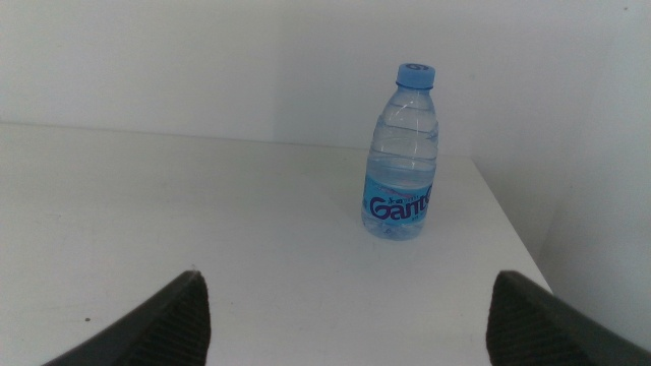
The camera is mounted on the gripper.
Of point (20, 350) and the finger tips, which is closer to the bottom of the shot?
Point (20, 350).
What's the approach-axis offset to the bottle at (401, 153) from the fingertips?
293 millimeters.
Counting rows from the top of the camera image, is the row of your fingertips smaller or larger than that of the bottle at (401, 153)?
Larger.
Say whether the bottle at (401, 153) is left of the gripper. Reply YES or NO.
NO.
